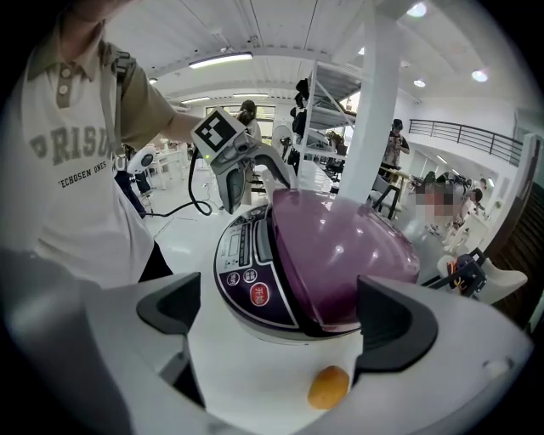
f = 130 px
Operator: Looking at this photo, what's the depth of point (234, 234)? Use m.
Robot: 0.193 m from the camera.
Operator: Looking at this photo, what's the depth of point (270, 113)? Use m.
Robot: 4.781 m from the camera.
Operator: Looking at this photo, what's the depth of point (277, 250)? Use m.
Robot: 0.153 m from the camera.
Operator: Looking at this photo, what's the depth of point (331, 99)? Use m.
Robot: 0.859 m from the camera.
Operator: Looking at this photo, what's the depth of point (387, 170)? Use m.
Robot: 1.553 m from the camera.
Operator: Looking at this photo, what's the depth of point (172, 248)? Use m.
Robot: 1.242 m from the camera.
